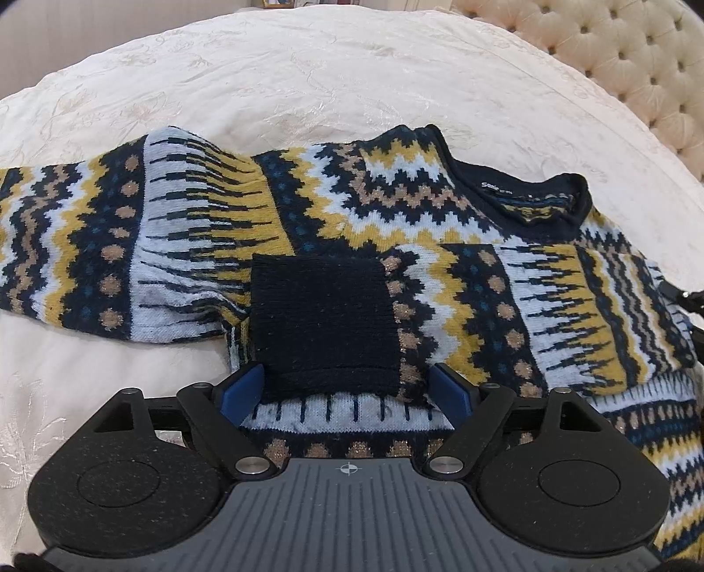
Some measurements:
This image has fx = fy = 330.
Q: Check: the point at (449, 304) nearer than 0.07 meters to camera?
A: no
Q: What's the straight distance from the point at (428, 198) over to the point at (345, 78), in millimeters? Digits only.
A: 193
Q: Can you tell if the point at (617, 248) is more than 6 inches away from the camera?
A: yes
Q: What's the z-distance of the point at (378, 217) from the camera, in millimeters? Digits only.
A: 191
